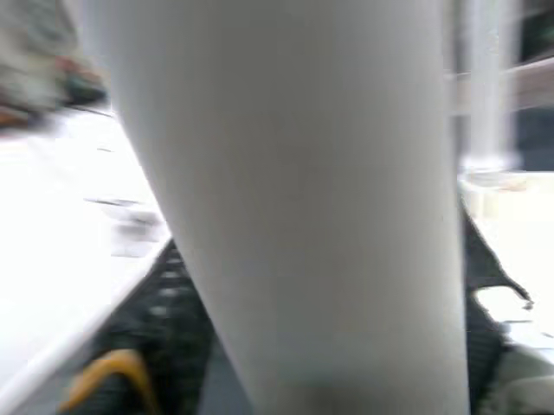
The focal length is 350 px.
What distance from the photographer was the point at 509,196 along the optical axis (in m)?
0.309

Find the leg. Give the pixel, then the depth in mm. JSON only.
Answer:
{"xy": [293, 199], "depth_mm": 50}

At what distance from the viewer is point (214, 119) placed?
0.048 m

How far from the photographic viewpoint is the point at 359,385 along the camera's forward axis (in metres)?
0.061

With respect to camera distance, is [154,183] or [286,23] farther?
[154,183]

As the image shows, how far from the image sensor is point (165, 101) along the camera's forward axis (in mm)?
49

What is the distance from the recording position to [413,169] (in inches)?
1.89

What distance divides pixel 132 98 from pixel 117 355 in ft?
0.134

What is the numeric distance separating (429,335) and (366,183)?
0.103 ft

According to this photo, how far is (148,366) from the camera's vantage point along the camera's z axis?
0.058 m

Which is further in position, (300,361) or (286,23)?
(300,361)

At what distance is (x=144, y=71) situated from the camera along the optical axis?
47mm

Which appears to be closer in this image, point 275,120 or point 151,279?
point 275,120

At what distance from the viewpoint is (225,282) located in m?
0.060

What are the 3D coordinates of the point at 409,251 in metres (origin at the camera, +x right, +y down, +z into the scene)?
(0.020, 0.008, 0.053)

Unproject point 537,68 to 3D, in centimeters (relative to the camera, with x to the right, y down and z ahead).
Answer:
(58.4, -29.6, 78.1)
